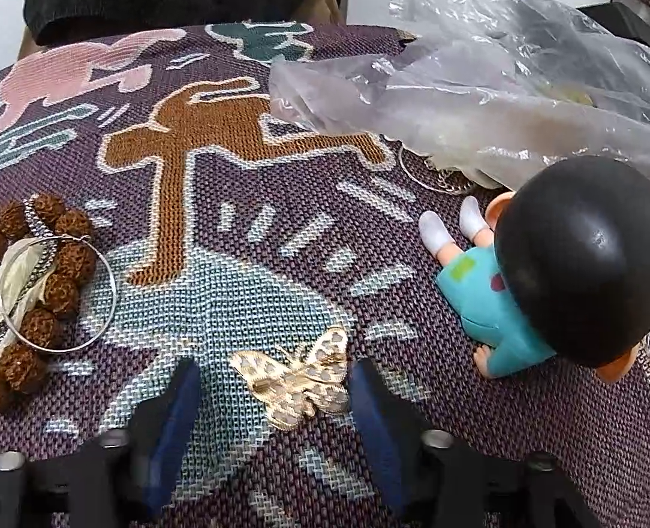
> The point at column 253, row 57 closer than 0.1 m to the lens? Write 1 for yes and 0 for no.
0
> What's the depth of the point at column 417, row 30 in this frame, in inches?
8.8
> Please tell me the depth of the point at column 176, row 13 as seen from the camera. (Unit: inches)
16.2
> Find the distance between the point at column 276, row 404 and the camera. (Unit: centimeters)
11.6
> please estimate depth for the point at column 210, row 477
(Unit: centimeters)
10.1
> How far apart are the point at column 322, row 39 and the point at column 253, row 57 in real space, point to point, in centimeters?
7.6
